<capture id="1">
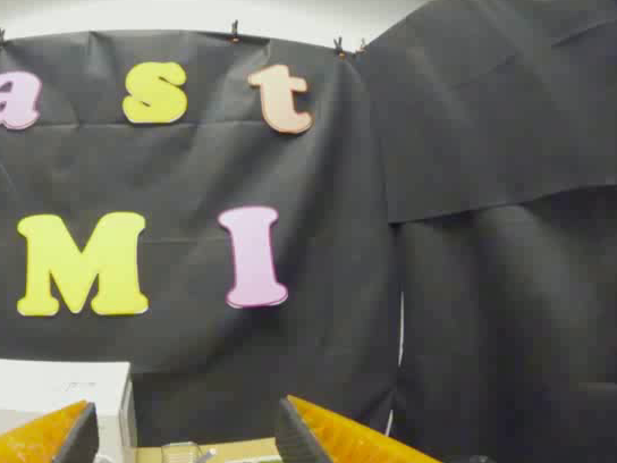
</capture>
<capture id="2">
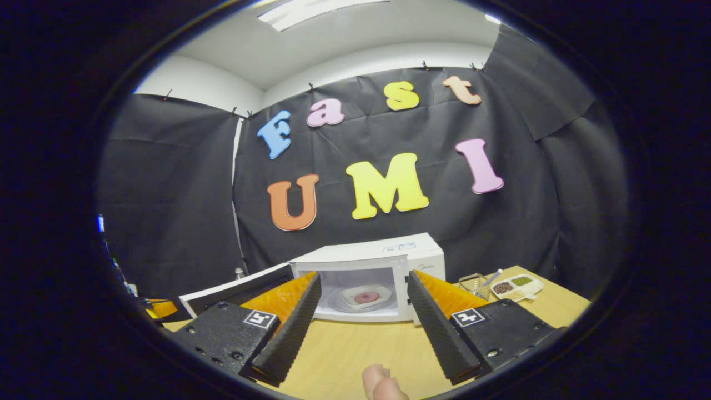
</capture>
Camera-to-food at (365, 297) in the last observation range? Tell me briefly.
521 millimeters or so.

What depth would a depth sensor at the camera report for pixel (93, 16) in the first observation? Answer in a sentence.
The camera is 984 millimeters from pixel (93, 16) in the first observation.

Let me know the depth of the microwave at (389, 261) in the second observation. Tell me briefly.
385 millimeters.

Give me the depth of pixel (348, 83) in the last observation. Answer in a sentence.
It's 939 millimeters away.

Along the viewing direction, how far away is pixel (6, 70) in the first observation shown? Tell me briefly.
Somewhere near 758 millimeters.

